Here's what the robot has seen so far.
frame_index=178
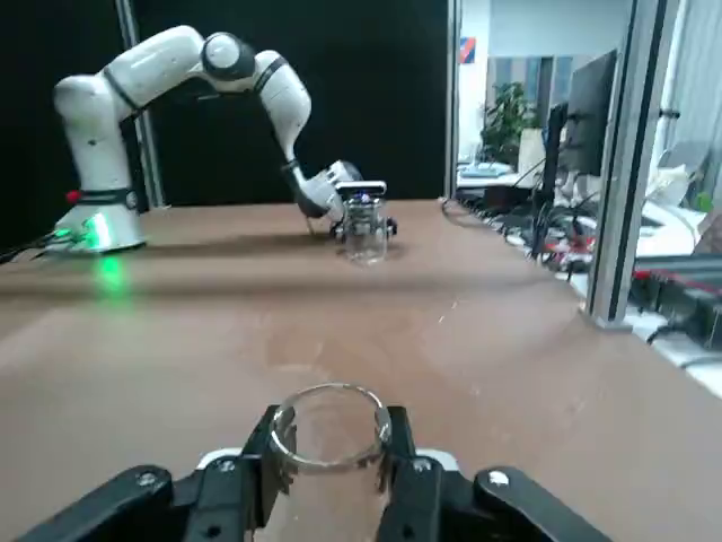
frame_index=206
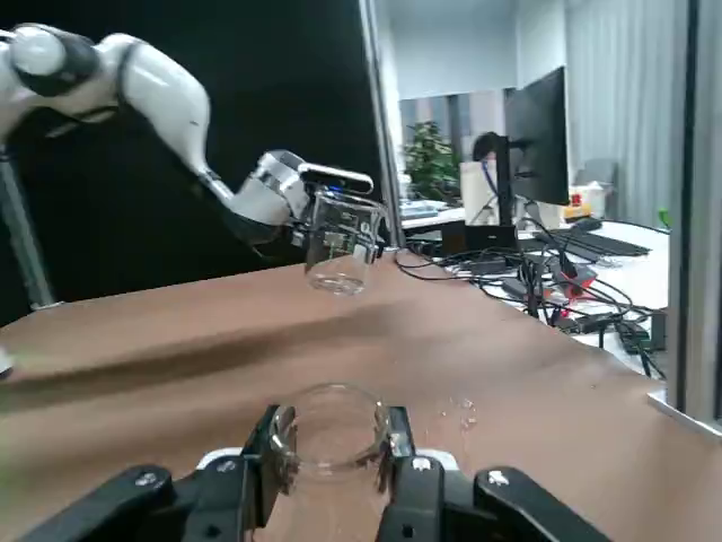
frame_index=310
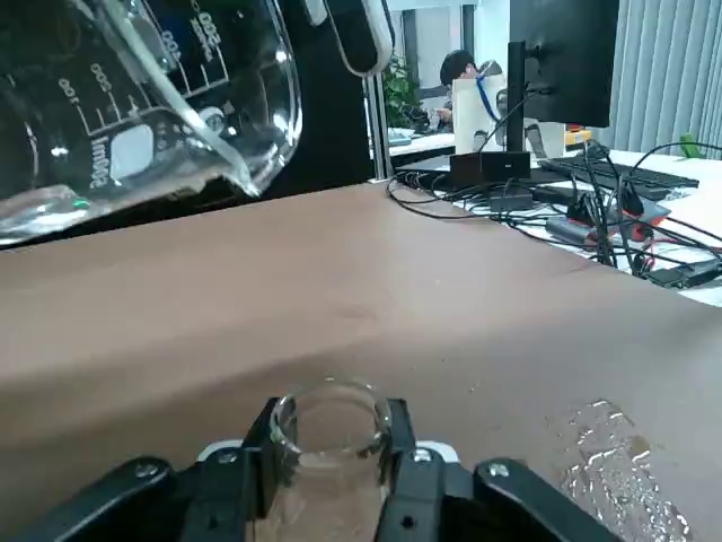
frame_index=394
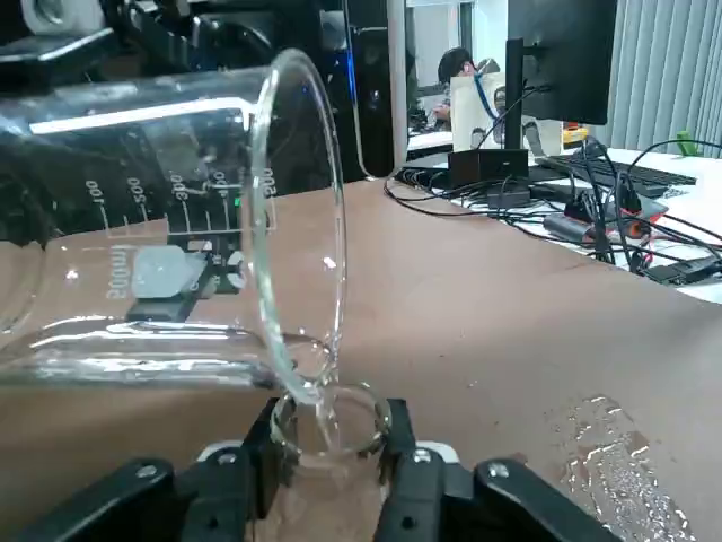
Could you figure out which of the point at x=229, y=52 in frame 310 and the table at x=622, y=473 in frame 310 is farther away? The table at x=622, y=473 in frame 310 is further away.
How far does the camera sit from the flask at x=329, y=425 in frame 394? The depth is 6.1 in.
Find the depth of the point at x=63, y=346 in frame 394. Roughly 8.0 in.
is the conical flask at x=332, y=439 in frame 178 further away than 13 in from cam No.
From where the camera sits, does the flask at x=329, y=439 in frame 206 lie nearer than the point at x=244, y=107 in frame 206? Yes.
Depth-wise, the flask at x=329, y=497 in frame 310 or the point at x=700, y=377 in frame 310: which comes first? Should be the flask at x=329, y=497 in frame 310.
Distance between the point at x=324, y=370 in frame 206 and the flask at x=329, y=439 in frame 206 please They're about 18.9 in apart.
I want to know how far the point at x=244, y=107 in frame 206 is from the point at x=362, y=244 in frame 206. approx 36.8 in
